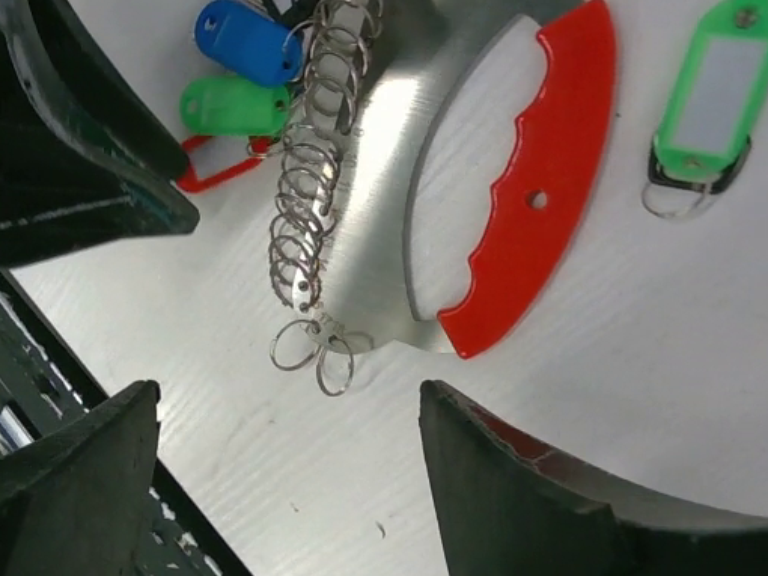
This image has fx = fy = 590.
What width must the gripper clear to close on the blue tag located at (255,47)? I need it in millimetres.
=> 21 millimetres.
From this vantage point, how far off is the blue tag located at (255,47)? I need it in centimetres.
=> 21.3 centimetres.
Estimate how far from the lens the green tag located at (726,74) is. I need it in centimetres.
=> 16.2 centimetres.
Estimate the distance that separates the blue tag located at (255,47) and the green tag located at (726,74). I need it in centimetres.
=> 14.7 centimetres.
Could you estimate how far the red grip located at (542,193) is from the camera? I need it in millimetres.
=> 190 millimetres.
